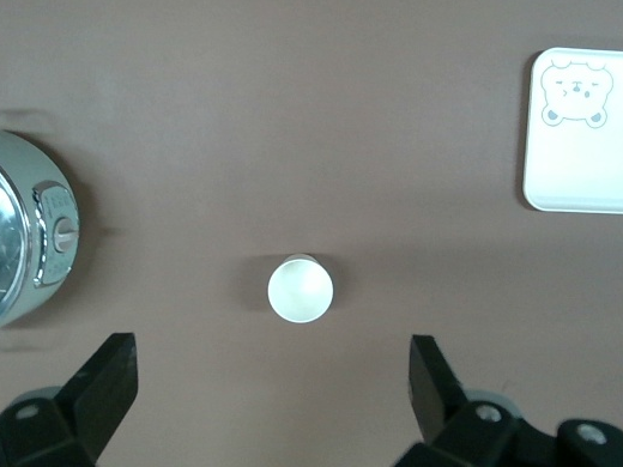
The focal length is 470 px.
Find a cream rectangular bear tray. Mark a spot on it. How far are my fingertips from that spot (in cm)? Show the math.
Where the fingertips would meet: at (272, 360), depth: about 16.4 cm
Cream rectangular bear tray: at (603, 155), depth: about 64.2 cm
Ahead = object depth - fingertip depth = 64.2 - 16.4 = 47.8 cm
Right of the fingertips: about 43.0 cm
Down from the fingertips: about -10.4 cm
Total distance = sqrt(ahead^2 + right^2 + down^2) = sqrt(47.8^2 + 43.0^2 + (-10.4)^2) = 65.1 cm
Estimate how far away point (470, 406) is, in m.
0.107
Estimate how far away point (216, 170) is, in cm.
62.5
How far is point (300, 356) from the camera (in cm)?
64.4
